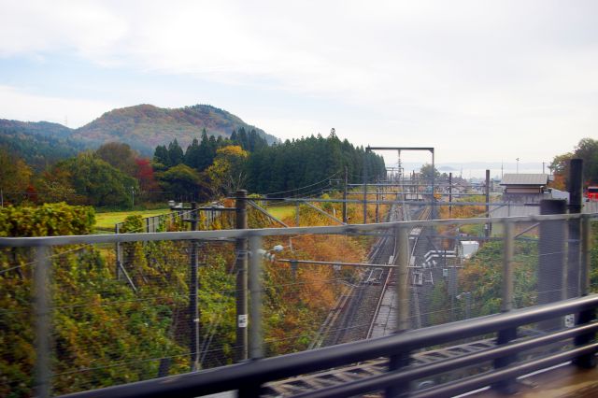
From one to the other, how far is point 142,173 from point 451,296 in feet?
84.6

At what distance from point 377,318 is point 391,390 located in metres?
0.63

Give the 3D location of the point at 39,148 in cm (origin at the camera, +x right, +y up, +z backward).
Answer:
(-1380, 271, -3023)

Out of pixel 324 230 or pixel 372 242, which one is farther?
pixel 372 242

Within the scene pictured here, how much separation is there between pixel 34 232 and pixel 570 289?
33.0 feet

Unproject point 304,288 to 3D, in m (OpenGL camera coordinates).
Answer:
(0.04, -0.62, -3.96)

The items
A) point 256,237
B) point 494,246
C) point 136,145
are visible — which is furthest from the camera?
point 136,145

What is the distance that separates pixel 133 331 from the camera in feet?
10.8

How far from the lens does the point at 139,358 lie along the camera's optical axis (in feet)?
11.0

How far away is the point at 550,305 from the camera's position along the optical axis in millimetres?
5309

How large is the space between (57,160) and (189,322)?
78.9 ft

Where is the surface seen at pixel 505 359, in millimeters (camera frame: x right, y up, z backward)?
(1830, -1417, -5023)

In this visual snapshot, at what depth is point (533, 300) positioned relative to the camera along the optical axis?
570 centimetres

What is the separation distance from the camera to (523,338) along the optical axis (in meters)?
5.29

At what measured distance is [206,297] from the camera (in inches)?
145

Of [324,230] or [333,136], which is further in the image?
[333,136]

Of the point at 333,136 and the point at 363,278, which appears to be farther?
the point at 333,136

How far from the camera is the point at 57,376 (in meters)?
3.09

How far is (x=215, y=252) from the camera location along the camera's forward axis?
12.4ft

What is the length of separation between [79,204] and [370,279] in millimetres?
18793

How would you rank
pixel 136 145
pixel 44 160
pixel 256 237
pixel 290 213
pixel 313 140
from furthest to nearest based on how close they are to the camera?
pixel 136 145 → pixel 313 140 → pixel 290 213 → pixel 44 160 → pixel 256 237

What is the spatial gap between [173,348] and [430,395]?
6.34 ft

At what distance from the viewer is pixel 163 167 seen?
32.5 meters
